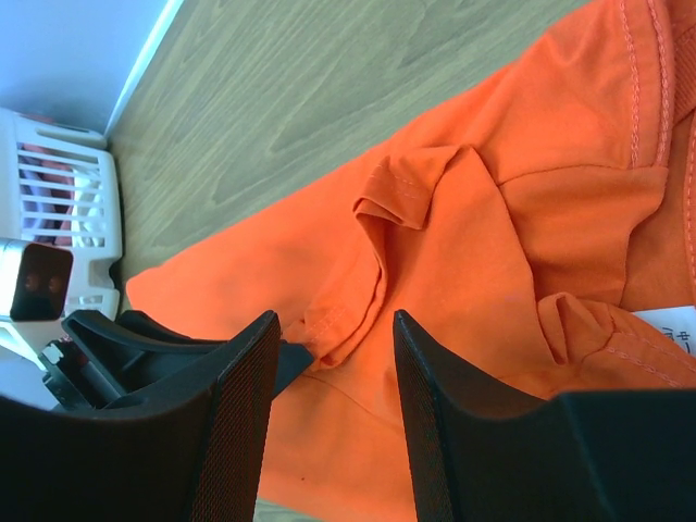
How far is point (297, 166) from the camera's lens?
0.990ft

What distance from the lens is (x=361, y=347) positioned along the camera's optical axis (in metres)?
0.235

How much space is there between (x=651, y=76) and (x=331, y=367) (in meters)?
0.196

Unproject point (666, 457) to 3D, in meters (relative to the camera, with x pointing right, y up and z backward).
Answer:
(0.023, -0.014, -0.031)

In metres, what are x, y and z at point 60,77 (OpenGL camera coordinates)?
(-0.417, 0.266, -0.605)

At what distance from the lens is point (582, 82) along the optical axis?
144mm

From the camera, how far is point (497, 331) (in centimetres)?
16.1

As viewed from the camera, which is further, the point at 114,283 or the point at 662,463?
the point at 114,283

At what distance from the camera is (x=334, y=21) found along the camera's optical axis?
0.271 metres

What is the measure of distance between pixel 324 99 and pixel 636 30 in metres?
0.186

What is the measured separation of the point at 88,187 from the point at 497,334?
634 mm

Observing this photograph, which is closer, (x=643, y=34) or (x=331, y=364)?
(x=643, y=34)

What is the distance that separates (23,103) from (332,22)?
62.6cm

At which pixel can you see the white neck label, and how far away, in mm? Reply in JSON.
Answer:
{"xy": [669, 326], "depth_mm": 140}

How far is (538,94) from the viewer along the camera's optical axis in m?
0.157

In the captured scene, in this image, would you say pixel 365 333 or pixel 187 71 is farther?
pixel 187 71

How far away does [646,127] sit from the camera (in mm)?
134

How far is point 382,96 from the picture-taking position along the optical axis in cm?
24.0
